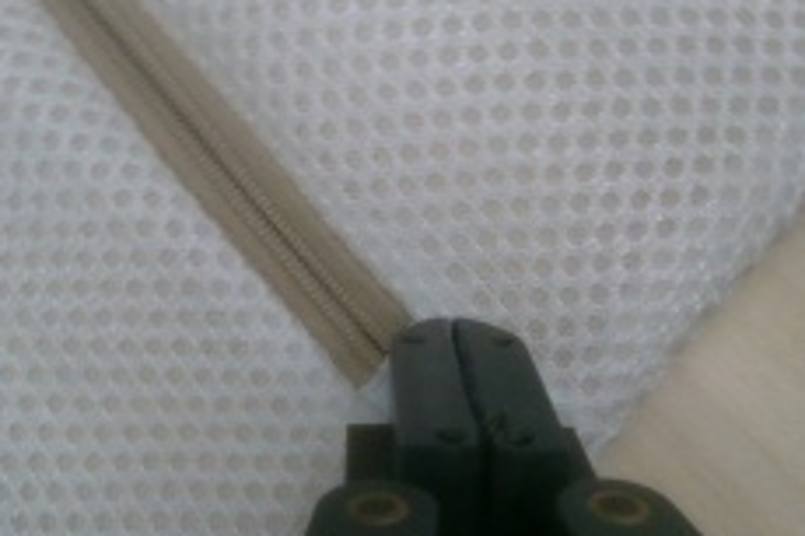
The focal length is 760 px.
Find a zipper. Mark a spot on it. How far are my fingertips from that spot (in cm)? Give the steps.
Where the fingertips would meet: pixel (440, 380), depth: about 11.2 cm
Zipper: pixel (218, 180), depth: about 10.4 cm
Ahead = object depth - fingertip depth = 10.4 - 11.2 = -0.8 cm
Right of the fingertips: about -3.1 cm
Down from the fingertips: about -2.8 cm
Distance = sqrt(ahead^2 + right^2 + down^2) = sqrt((-0.8)^2 + (-3.1)^2 + (-2.8)^2) = 4.3 cm
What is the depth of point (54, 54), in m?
0.107
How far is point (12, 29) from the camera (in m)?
0.107
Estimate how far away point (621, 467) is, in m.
0.110
